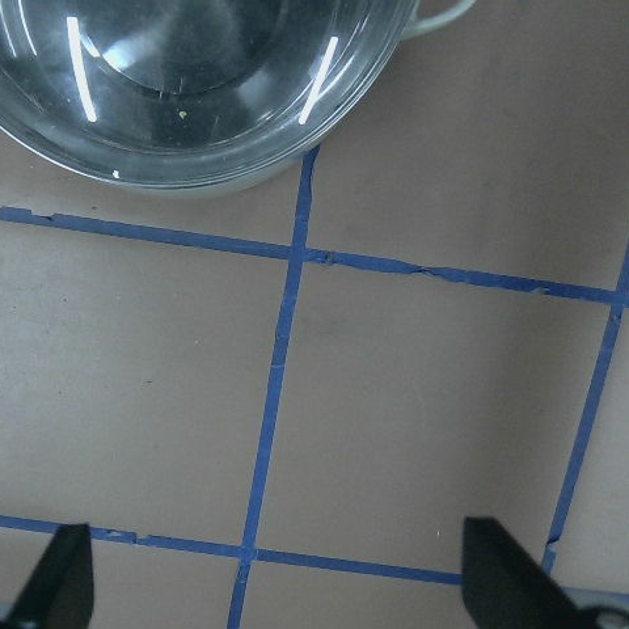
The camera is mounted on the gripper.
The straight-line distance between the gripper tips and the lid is two hundred ninety-seven millimetres.
